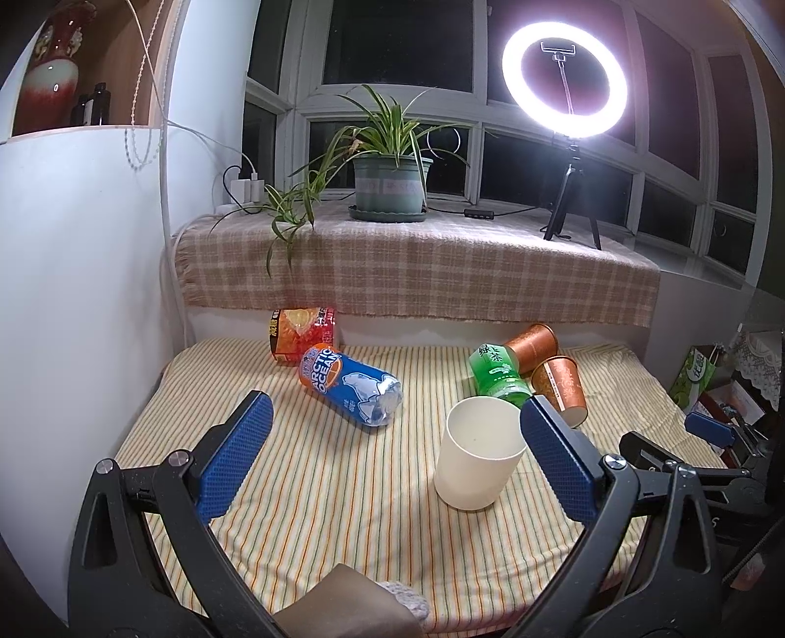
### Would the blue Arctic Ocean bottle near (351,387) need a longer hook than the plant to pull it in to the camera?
no

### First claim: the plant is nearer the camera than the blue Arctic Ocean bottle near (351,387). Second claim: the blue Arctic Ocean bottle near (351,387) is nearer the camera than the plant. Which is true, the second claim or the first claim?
the second claim

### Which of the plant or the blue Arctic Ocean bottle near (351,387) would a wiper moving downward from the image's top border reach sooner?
the plant

